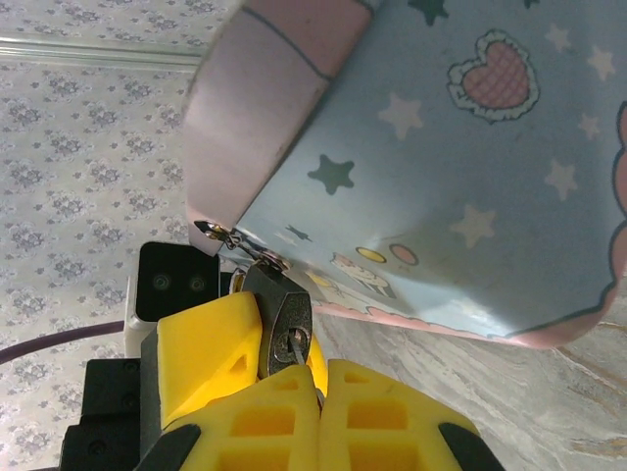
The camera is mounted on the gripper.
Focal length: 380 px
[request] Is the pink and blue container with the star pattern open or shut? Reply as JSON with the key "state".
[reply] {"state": "shut"}
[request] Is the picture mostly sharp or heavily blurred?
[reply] Mostly sharp, slightly soft
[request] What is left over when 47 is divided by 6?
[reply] A remainder of 5
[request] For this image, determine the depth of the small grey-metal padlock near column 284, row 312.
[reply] 10.8 cm
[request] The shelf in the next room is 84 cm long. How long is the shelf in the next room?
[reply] The shelf in the next room is 84 cm long.
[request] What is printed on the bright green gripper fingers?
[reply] The gripper fingers are yellow rather than green, and no print can be seen on them.
